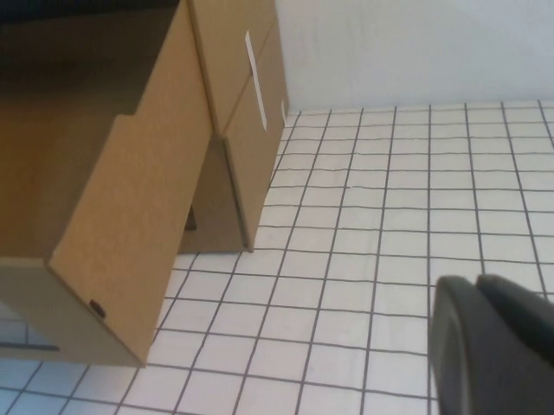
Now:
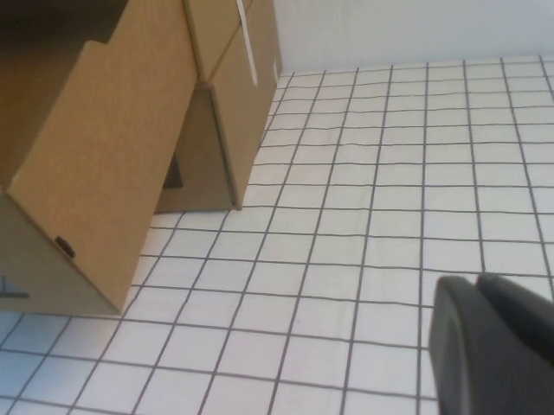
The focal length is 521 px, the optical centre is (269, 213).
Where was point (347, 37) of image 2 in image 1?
[352, 80]
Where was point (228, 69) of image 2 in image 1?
[242, 119]
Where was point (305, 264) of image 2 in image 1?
[316, 310]
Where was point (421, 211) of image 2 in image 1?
[427, 258]
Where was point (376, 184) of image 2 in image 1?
[383, 229]
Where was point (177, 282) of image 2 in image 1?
[192, 325]
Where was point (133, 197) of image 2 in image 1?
[158, 253]
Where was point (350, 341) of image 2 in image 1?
[362, 391]
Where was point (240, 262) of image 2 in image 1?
[253, 306]
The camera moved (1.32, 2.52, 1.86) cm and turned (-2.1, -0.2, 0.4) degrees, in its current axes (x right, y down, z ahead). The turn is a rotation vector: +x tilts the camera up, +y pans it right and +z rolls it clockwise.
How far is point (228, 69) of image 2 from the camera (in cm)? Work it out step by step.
In image 1: (242, 119)
Lens distortion: small
With the camera's turn undone = (242, 119) rotated by (2.1, 0.2, -0.4) degrees = (243, 99)
Disparity in y = 99 − 69 = 30 px
Pixels from centre = 99 − 213 = -114 px
Depth = (focal length × move down − pixels from centre × move ahead) / disparity = (521 × 2.52 − (-114) × 1.86) / 30 = (1312.92 − (-212.04)) / 30 = 1524.96 / 30 = 50.8 cm
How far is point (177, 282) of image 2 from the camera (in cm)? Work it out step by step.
In image 1: (192, 325)
Lens distortion: small
With the camera's turn undone = (192, 325) rotated by (2.1, 0.2, -0.4) degrees = (195, 306)
Disparity in y = 306 − 282 = 24 px
Pixels from centre = 306 − 213 = 93 px
Depth = (focal length × move down − pixels from centre × move ahead) / disparity = (521 × 2.52 − 93 × 1.86) / 24 = (1312.92 − 172.98) / 24 = 1139.94 / 24 = 47.5 cm
